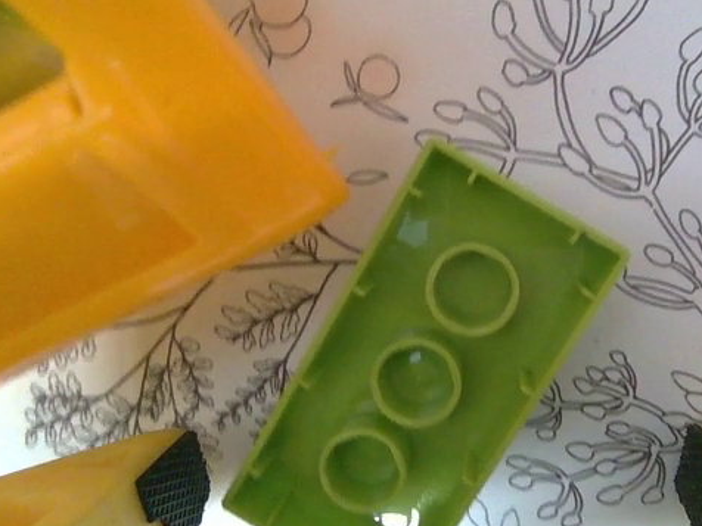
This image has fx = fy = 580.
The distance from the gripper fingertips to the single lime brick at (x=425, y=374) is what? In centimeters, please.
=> 1.6 centimeters
